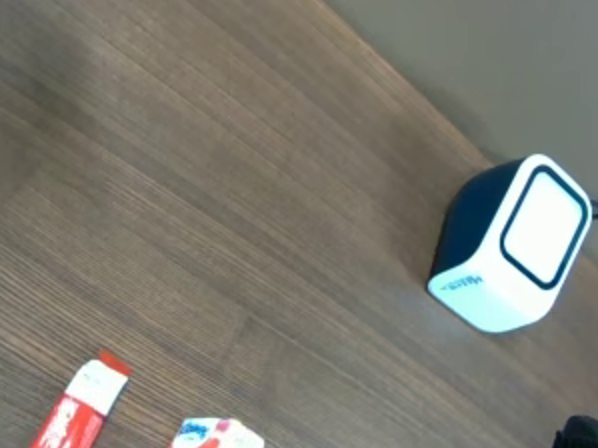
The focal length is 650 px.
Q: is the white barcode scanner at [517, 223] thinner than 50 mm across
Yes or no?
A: no
